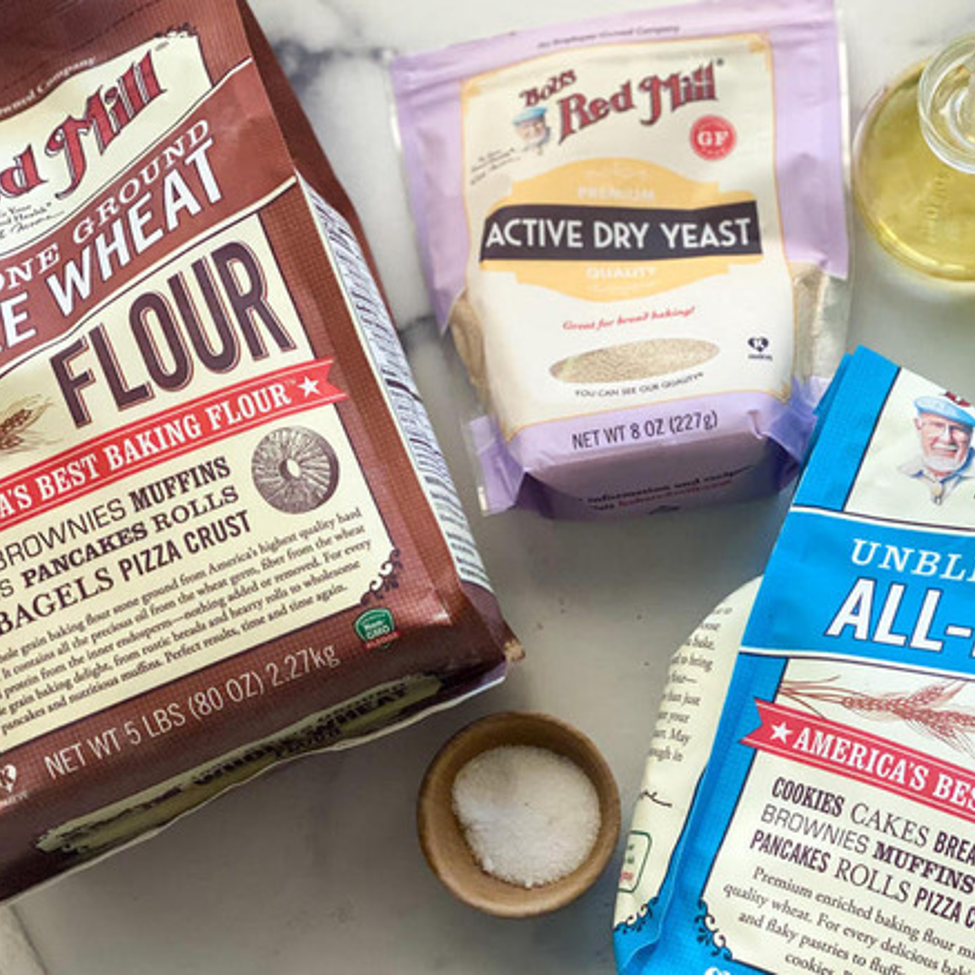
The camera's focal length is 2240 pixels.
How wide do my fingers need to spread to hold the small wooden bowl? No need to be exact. 6 cm
